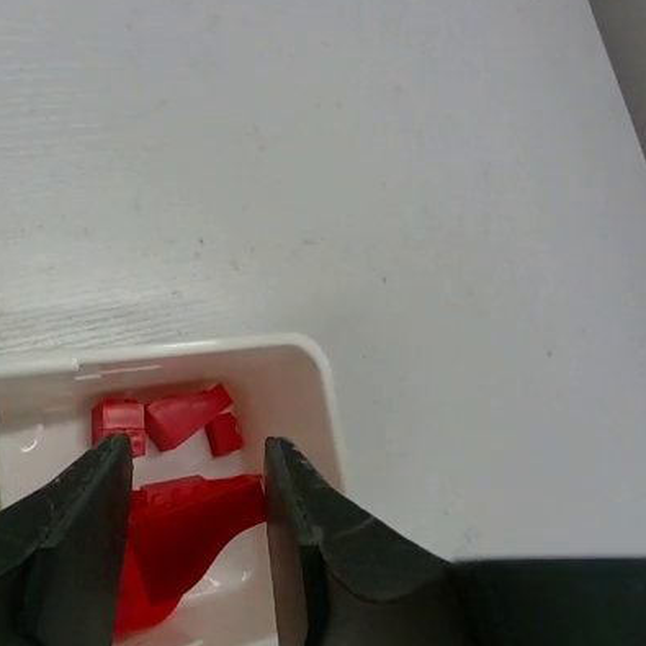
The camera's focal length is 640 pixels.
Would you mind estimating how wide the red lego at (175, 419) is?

16 millimetres, roughly.

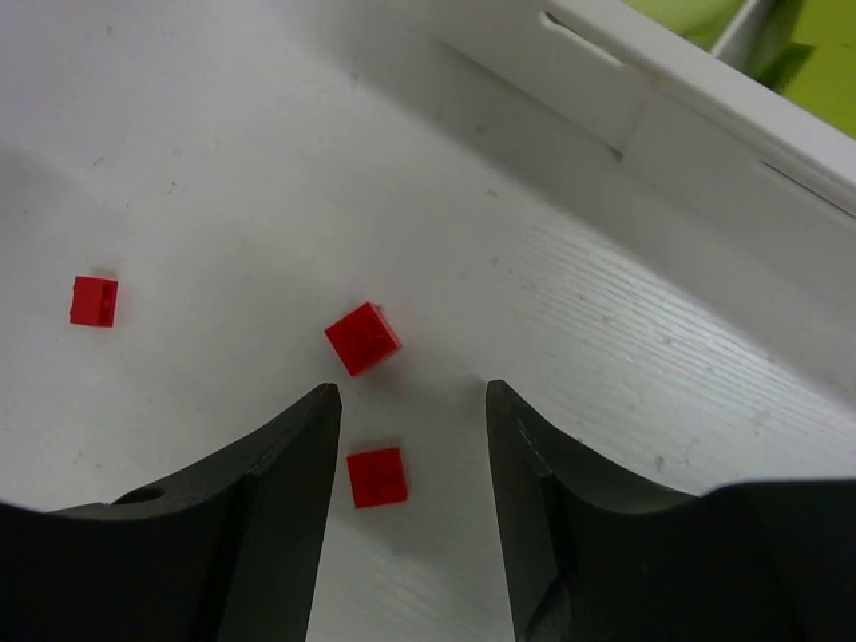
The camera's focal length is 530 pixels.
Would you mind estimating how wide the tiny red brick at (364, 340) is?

17 millimetres, roughly.

